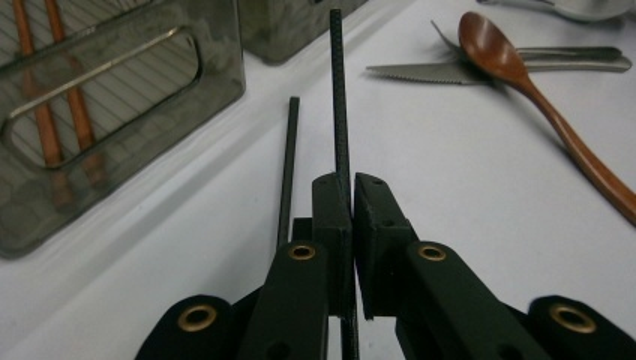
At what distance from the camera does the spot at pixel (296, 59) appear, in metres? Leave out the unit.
0.236
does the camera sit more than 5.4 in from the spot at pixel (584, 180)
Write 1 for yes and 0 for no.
1
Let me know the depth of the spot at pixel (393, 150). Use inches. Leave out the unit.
7.8
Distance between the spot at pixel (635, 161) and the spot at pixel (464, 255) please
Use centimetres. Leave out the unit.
15.3
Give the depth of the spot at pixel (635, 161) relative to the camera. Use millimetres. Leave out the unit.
214
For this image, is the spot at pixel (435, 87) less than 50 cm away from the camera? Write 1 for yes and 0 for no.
1
